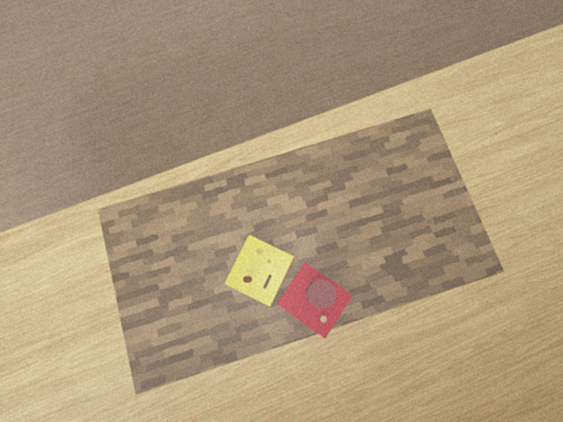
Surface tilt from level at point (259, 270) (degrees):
0°
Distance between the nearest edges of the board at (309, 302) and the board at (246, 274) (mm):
8 mm
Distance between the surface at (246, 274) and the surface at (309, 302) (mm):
109 mm
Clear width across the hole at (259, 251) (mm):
11 mm
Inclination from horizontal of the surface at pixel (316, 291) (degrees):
0°
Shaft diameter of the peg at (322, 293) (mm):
40 mm
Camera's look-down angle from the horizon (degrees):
78°
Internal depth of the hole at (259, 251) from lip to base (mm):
7 mm
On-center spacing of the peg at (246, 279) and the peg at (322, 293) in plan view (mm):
113 mm
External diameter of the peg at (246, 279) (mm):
11 mm
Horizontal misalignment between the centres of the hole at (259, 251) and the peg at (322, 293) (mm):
114 mm
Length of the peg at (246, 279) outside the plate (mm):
32 mm
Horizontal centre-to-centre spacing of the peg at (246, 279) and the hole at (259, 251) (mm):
48 mm
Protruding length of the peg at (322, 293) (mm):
54 mm
